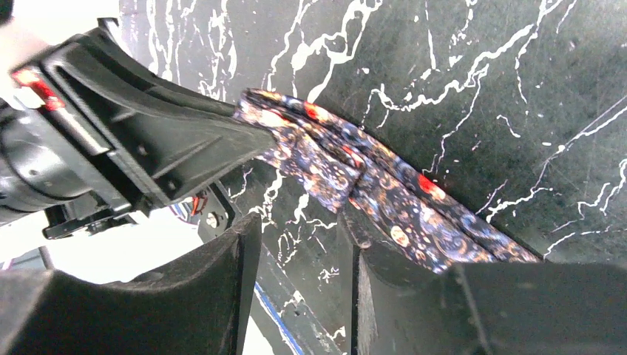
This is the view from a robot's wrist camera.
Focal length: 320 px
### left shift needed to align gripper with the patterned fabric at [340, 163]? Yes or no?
no

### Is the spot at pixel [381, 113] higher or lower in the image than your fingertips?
In the image, the spot at pixel [381, 113] appears higher than the fingertips.

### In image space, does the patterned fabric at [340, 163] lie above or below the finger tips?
In the photo, the patterned fabric at [340, 163] is above the finger tips.

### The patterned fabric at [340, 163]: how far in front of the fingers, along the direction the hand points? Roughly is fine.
0.05m in the pointing direction.

